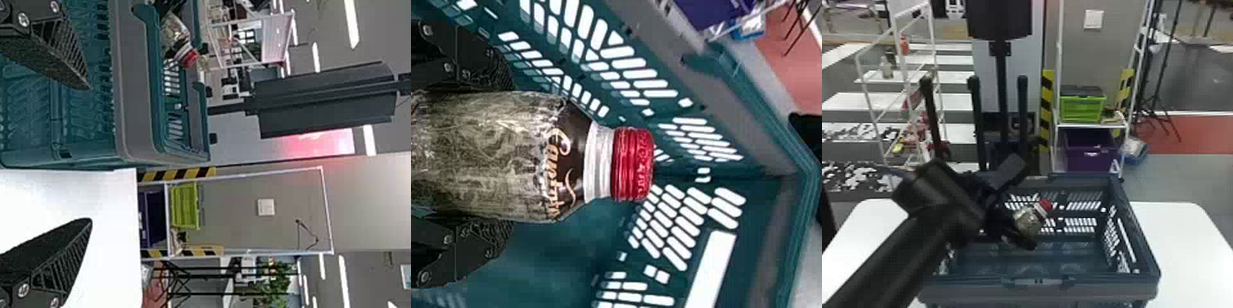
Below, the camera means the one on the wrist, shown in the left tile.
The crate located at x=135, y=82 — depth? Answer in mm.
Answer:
Roughly 313 millimetres from the viewpoint.
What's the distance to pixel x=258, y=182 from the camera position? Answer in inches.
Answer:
Maybe 89.0 inches.
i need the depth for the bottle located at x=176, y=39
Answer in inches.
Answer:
Looks like 19.7 inches.
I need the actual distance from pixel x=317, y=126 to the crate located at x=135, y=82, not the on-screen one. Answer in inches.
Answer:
roughly 57.6 inches
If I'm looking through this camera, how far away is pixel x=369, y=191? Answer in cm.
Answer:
207.7 centimetres from the camera.
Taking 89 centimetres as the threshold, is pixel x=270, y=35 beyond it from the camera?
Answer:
yes
